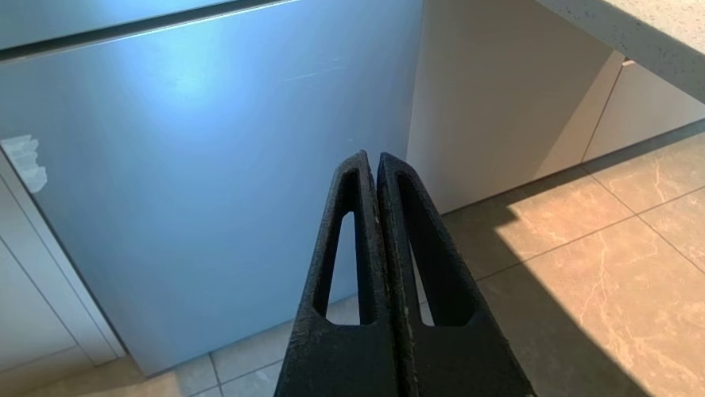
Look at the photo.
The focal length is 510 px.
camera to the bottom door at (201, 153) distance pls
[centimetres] 77.8 centimetres, roughly.
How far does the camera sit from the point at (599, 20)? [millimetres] Roughly 562 millimetres from the viewpoint.
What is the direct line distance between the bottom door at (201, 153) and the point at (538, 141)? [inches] Roughly 33.7 inches in a straight line.
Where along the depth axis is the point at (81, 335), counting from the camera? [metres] 1.050 metres or so.
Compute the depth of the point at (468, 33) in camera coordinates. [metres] It's roughly 0.949 metres from the lens.
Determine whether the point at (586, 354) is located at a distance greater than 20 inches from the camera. yes
